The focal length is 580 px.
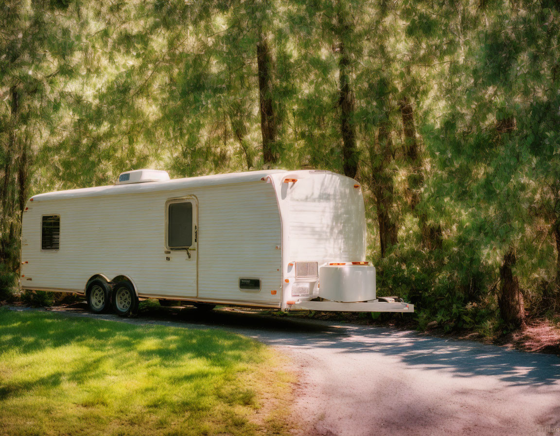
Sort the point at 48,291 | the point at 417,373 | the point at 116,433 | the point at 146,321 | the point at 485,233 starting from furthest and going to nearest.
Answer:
the point at 48,291 → the point at 146,321 → the point at 485,233 → the point at 417,373 → the point at 116,433

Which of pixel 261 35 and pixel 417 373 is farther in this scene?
pixel 261 35

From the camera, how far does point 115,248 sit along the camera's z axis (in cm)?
1284

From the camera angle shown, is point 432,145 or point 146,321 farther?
point 146,321

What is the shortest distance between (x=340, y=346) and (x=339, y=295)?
3.29 ft

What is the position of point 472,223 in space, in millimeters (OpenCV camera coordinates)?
(3016, 88, 9133)

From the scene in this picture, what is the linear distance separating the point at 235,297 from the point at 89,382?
455 centimetres

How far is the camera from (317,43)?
43.5 feet

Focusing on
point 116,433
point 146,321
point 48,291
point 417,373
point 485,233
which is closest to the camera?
point 116,433

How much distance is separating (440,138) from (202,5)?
7.12 m

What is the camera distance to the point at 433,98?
11477 mm

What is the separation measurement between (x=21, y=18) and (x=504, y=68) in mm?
11239

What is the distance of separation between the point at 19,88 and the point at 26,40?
3.30 metres

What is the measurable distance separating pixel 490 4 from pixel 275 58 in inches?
228

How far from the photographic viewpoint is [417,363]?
8.07m

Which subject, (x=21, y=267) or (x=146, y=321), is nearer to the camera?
(x=146, y=321)

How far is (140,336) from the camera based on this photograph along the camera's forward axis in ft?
29.1

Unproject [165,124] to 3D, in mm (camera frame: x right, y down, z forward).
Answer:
(-2893, -2352, 14711)

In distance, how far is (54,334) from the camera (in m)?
8.97

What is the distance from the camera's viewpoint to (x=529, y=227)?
9.55 m

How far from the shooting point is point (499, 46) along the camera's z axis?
855cm

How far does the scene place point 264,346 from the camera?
29.4 ft

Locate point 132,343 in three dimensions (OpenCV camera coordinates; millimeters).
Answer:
(-2090, 1786, 8273)
